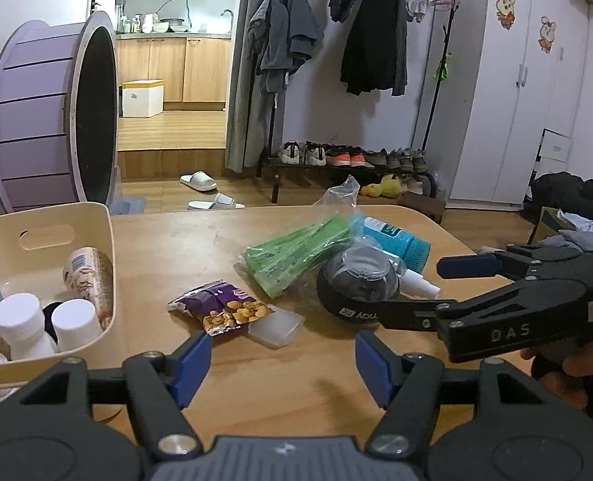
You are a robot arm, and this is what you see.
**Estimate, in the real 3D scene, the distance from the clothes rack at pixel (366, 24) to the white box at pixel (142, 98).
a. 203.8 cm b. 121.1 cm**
a. 203.8 cm

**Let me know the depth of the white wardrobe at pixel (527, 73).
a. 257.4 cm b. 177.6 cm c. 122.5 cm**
b. 177.6 cm

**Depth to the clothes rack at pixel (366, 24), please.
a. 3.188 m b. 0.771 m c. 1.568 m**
c. 1.568 m

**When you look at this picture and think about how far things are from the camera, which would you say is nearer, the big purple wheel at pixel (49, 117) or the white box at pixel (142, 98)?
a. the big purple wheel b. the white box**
a. the big purple wheel

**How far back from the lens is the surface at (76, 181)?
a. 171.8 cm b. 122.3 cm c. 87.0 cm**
c. 87.0 cm

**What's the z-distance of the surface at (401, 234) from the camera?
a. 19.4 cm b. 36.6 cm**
b. 36.6 cm

